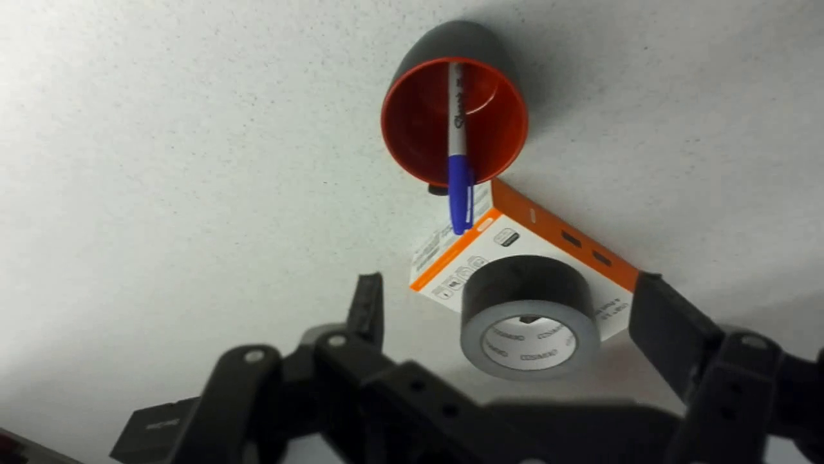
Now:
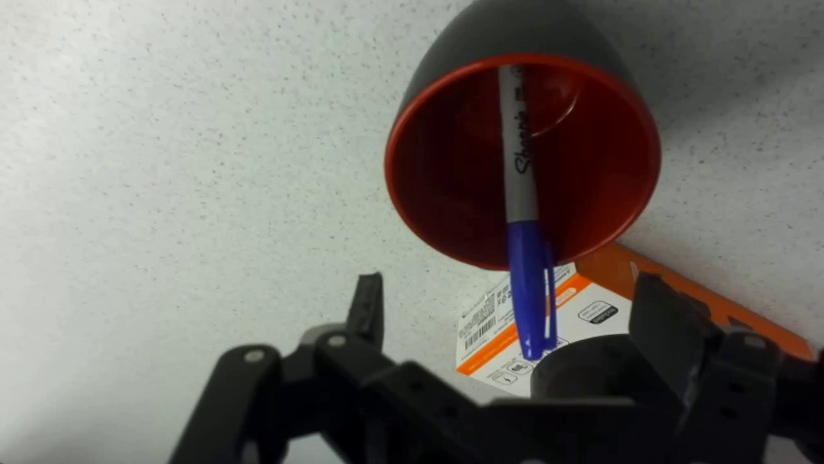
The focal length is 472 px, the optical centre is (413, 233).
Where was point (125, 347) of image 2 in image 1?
[132, 277]
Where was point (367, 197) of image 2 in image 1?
[355, 152]
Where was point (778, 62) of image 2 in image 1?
[612, 79]
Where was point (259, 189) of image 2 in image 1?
[276, 141]
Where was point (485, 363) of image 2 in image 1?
[430, 280]
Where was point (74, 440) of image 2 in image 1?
[53, 379]
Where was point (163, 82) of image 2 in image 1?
[221, 57]
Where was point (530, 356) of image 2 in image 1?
[456, 232]
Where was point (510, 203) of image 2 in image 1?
[450, 146]
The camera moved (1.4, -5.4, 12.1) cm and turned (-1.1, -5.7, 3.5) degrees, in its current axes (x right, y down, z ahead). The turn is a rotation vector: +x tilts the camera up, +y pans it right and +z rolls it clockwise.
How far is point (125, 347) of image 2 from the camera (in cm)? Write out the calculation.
Same point in image 1: (132, 277)
Lens distortion: small
With the camera's turn undone = (132, 277) rotated by (1.1, 5.7, -3.5) degrees = (195, 281)
Disparity in x = 195 - 125 = 70 px
Pixels from centre = 195 - 413 = -218 px
Depth = (focal length * move right - pixels from centre * move ahead) / disparity = (472 * 1.4 - (-218) * 12.1) / 70 = (660.8 - (-2637.8)) / 70 = 3298.6 / 70 = 47.1 cm
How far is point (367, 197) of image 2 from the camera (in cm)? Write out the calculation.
Same point in image 1: (355, 152)
Lens distortion: small
With the camera's turn undone = (355, 152) rotated by (1.1, 5.7, -3.5) degrees = (397, 146)
Disparity in y = 146 - 197 = -51 px
Pixels from centre = 146 - 233 = -87 px
Depth = (focal length * move down - pixels from centre * move ahead) / disparity = (472 * (-5.4) - (-87) * 12.1) / (-51) = (-2548.8 - (-1052.7)) / (-51) = -1496.1 / (-51) = 29.3 cm
